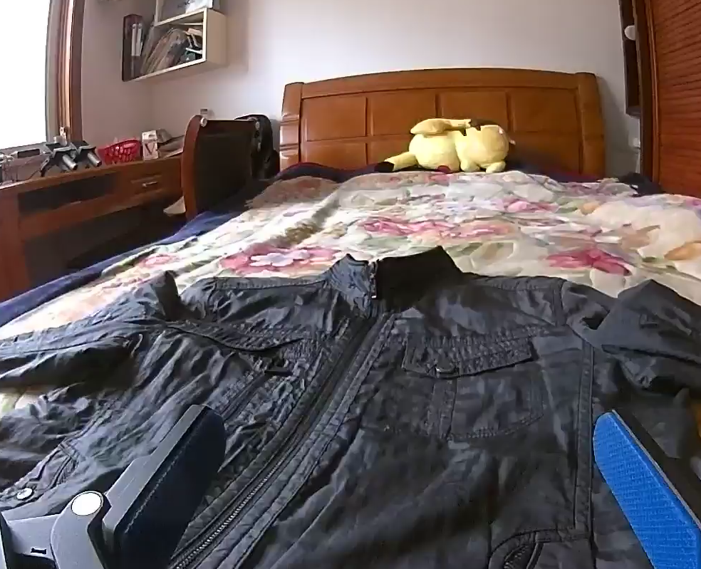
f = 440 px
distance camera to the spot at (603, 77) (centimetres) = 156.8
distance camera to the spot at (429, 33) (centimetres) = 172.3
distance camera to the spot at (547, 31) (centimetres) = 158.0
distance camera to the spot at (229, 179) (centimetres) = 150.5
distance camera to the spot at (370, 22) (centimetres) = 177.2
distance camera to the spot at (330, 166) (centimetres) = 186.8
